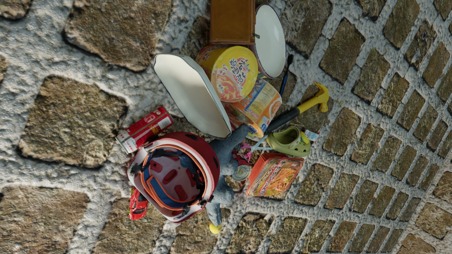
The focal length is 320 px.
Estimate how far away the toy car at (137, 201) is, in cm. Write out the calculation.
Edges: (135, 187), (130, 219)
Physical size ≈ 8.6 cm
Apparent size = √((135 − 130)² + (219 − 187)²) = 32 px
Distance from the camera = focal length × physical size / apparent size = 320 × 8.6 / 32 = 86.0 cm
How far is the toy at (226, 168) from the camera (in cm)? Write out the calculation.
Edges: (239, 126), (216, 226)
Physical size ≈ 28.6 cm
Apparent size = √((239 − 216)² + (226 − 126)²) = 103 px
Distance from the camera = focal length × physical size / apparent size = 320 × 28.6 / 103 = 88.9 cm
